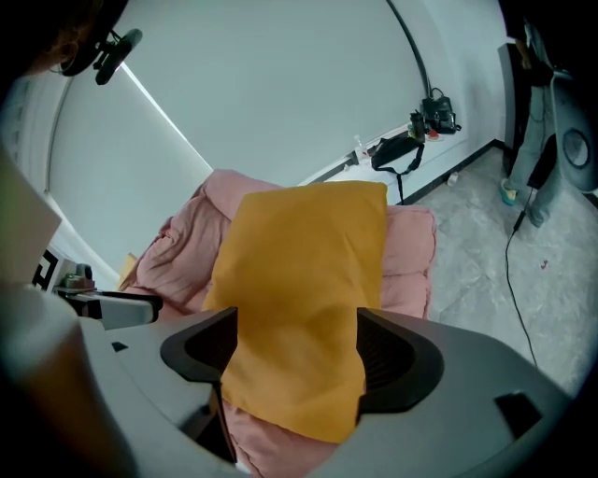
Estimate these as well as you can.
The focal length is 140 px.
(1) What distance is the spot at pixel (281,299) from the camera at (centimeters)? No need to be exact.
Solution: roughly 19cm
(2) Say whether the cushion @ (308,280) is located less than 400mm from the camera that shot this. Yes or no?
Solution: yes
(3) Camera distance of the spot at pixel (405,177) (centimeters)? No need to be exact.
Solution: roughly 72cm
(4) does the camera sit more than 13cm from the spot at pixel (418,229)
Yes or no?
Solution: yes
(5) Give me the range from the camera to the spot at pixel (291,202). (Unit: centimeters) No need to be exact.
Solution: roughly 28cm
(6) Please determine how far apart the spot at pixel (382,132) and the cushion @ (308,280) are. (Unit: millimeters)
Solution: roughly 1102mm
